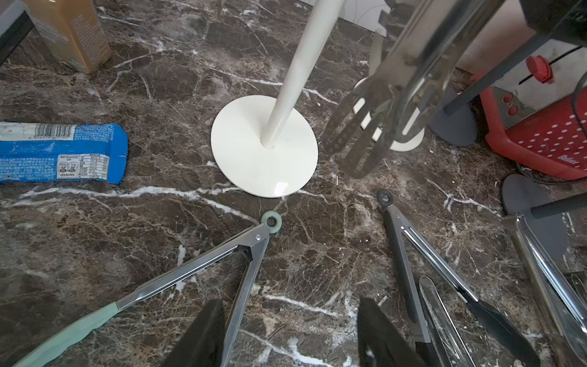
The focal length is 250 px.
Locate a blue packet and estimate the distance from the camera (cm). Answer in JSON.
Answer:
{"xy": [33, 155], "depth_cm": 22.1}

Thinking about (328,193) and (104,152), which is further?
(328,193)

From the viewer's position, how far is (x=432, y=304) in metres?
0.312

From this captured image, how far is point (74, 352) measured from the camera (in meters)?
0.195

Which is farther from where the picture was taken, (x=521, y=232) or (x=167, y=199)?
(x=521, y=232)

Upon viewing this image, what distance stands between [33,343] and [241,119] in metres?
0.262

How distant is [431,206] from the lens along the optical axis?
14.65 inches

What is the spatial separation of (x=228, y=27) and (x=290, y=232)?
0.308 meters

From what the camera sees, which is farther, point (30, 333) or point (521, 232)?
point (521, 232)

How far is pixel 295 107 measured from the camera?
35.8 centimetres

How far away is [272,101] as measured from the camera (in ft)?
1.122

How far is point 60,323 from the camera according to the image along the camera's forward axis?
0.651 ft

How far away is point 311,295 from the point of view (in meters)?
0.270

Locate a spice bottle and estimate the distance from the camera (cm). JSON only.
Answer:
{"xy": [60, 16], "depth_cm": 21.8}

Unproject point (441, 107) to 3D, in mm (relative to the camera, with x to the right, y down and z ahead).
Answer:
(279, -134, 466)

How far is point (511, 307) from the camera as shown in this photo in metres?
0.352

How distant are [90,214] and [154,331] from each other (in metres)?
0.116

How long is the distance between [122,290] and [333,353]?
0.206m

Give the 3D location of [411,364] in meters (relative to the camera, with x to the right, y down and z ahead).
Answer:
(0.030, 0.043, 0.066)
